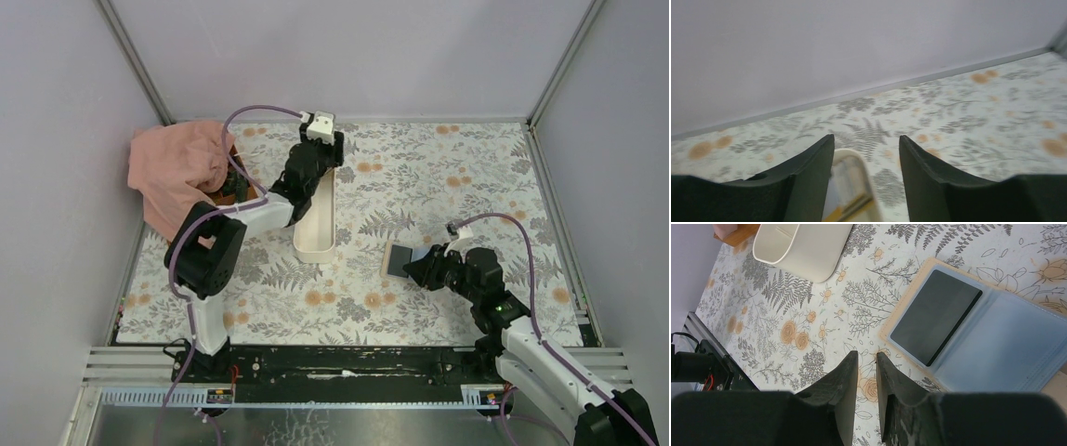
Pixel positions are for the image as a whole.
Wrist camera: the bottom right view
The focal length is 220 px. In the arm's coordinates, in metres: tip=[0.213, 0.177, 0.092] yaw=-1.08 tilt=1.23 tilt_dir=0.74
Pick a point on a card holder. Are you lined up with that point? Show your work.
Card holder: pixel (1002, 342)
Where the gripper would land if lowered vertically: (916, 366)
Offset right in the image ≈ 0.080 m
Offset up in the image ≈ 0.013 m
Image right, in the arm's axes = (cos(yaw), sin(yaw)) = (cos(-1.08), sin(-1.08)) = (0.471, -0.882)
Image up, in the arm's axes = (-sin(yaw), cos(yaw)) = (0.882, 0.471)
Move = offset right × image right + offset up × image up = 0.080 × (0.471, -0.882) + 0.013 × (0.882, 0.471) = (0.049, -0.064) m
Goal = tip + move = (0.213, 0.177) + (0.049, -0.064) = (0.262, 0.113) m
Distance to move = √(0.049² + (-0.064)²) = 0.081 m
Lined up (within 0.02 m)? 0.081 ≥ 0.02, so no
